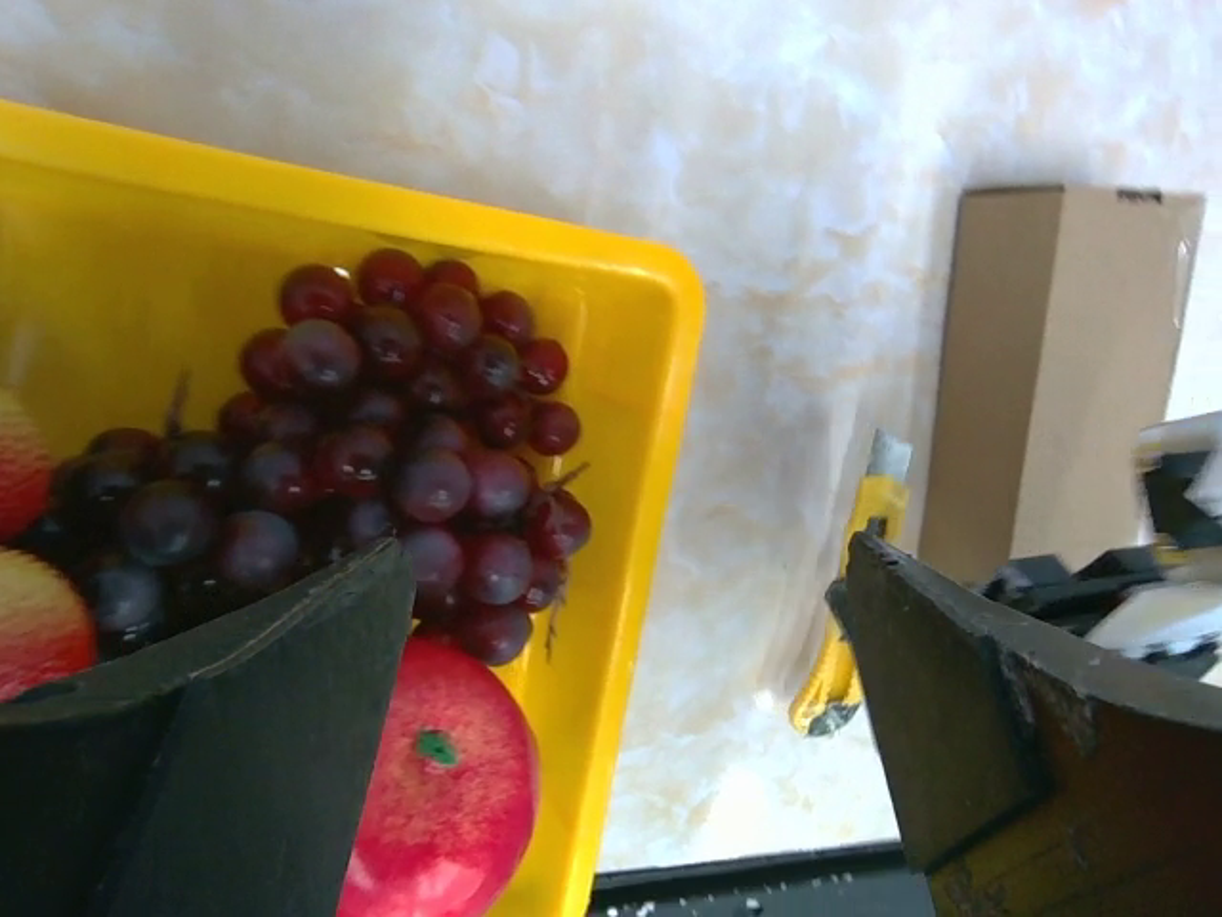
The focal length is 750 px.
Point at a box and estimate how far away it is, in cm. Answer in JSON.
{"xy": [1072, 276], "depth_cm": 29.9}
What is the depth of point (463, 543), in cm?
20.8
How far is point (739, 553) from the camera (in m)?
0.33
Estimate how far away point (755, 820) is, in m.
0.38
